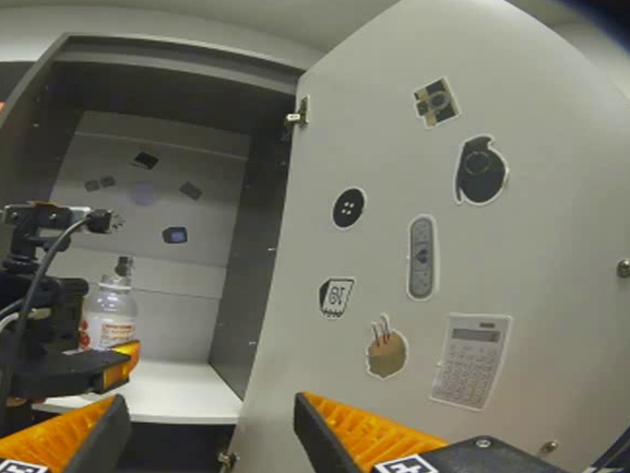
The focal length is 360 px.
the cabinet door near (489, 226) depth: 18 cm
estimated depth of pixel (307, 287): 35 cm
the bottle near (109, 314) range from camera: 36 cm
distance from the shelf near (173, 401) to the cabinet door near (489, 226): 48 cm
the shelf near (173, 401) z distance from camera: 42 cm
